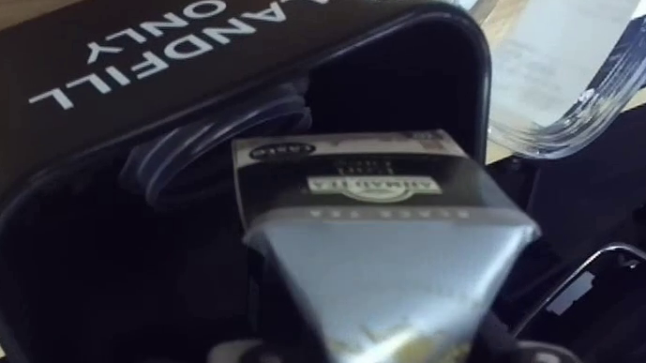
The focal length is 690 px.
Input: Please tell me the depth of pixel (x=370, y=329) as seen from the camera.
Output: around 137 millimetres
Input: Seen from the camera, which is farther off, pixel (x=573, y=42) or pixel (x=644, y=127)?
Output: pixel (x=644, y=127)
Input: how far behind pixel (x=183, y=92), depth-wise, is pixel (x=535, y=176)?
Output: around 1781 millimetres
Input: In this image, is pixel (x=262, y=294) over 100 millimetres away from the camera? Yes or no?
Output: yes
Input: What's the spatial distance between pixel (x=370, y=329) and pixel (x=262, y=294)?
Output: around 28 millimetres
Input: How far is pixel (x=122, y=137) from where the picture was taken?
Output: around 183 millimetres
